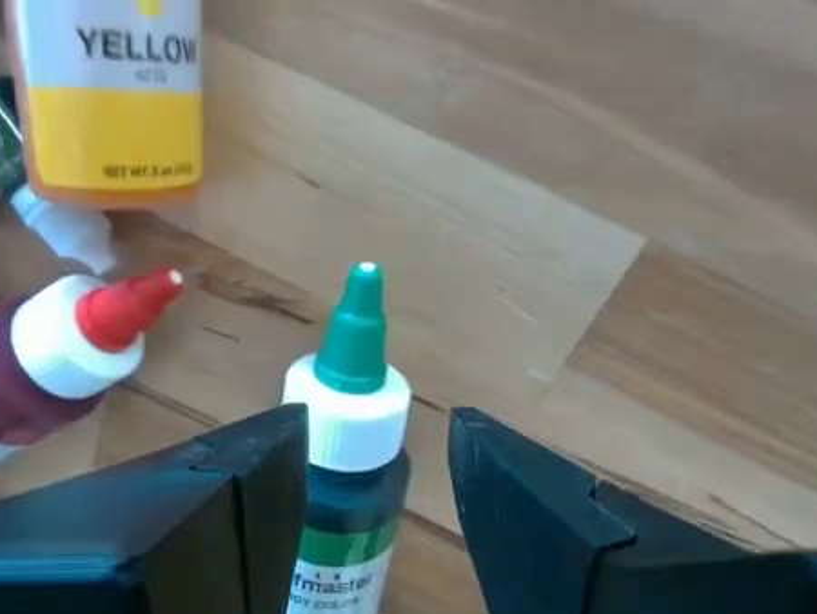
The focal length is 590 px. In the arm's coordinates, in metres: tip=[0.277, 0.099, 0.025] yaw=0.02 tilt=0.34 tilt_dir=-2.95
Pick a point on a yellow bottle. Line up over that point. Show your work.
Yellow bottle: at (111, 91)
Spot straight below the gripper: (425, 352)
Offset right in the image ≈ -0.053 m
Offset up in the image ≈ 0.057 m
Image right, in the arm's axes = (cos(yaw), sin(yaw)) = (cos(0.02), sin(0.02)) = (1.000, 0.020)
Image up, in the arm's axes = (-sin(yaw), cos(yaw)) = (-0.020, 1.000)
Move = offset right · image right + offset up · image up = -0.053 · (1.000, 0.020) + 0.057 · (-0.020, 1.000) = (-0.054, 0.056) m
New position = tip + move = (0.277, 0.099) + (-0.054, 0.056) = (0.223, 0.155) m
Distance to move = √((-0.054)² + 0.056²) = 0.078 m
Lined up already (within 0.02 m)? 0.078 ≥ 0.02, so no
